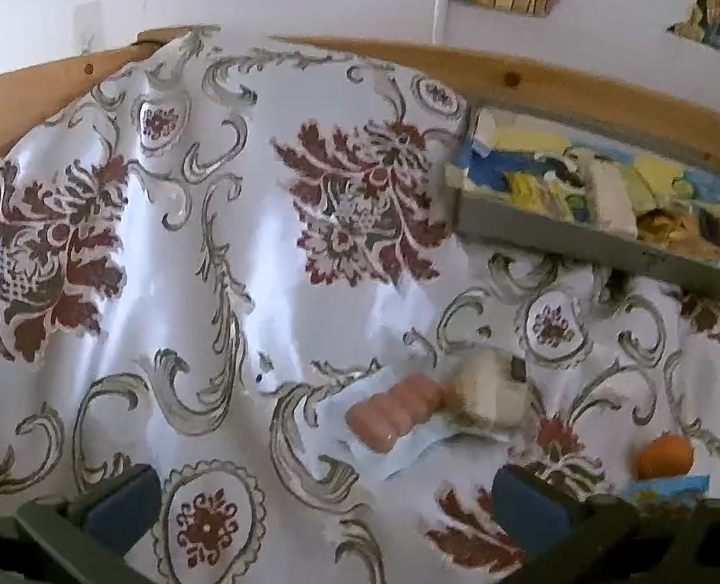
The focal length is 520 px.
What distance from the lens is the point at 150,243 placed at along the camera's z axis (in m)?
0.337

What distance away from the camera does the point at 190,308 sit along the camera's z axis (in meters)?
0.322

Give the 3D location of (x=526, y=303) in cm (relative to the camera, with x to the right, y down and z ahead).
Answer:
(12.3, 0.7, 37.1)

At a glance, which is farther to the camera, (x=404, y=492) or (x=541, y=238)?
(x=541, y=238)

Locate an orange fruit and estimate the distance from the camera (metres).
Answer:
[665,456], 0.281 metres

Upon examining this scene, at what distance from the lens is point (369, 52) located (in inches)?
22.69

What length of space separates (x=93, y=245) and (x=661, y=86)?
67.9 cm

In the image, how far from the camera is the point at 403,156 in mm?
443

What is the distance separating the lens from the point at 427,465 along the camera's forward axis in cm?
28.0

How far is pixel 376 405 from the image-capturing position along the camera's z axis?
1.005 feet

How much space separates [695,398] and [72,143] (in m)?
0.509

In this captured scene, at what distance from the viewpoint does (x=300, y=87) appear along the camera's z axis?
44.5 centimetres

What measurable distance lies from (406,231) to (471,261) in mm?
59

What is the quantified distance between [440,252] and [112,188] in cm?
25.5

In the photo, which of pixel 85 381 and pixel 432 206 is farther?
pixel 432 206

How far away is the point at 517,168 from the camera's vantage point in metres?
0.506

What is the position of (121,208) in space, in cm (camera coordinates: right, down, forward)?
(-15.5, -5.8, 31.2)

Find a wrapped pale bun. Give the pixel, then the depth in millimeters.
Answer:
(486, 393), 292 millimeters

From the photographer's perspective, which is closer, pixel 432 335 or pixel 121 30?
pixel 432 335
